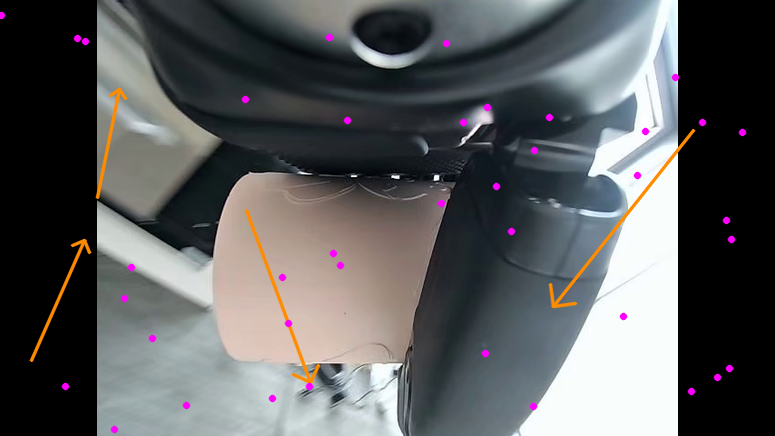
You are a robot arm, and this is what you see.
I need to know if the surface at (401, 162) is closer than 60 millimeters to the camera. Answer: no
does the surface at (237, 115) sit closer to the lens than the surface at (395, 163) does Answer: yes
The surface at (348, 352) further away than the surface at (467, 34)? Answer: yes
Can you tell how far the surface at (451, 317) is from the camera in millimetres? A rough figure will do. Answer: 69 millimeters
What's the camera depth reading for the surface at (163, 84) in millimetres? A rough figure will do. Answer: 53 millimeters
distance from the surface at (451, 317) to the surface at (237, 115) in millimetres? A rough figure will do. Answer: 64 millimeters
